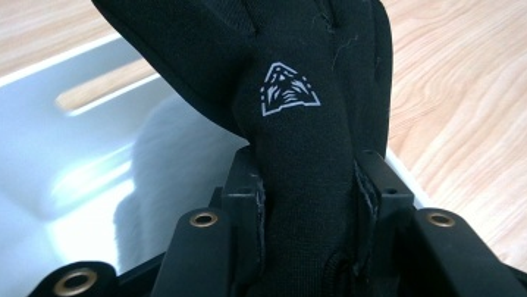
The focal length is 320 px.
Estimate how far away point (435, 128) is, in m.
0.301
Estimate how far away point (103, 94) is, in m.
0.265
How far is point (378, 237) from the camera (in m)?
0.082
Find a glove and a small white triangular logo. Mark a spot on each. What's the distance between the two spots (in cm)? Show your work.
Glove: pixel (278, 65), depth ≈ 9.9 cm
Small white triangular logo: pixel (286, 91), depth ≈ 9.6 cm
Difference across the image ≈ 0.9 cm
Depth difference = 9.9 - 9.6 = 0.3 cm
Total distance = √(difference across the image² + depth difference²) = √(0.9² + 0.3²) = 0.9 cm
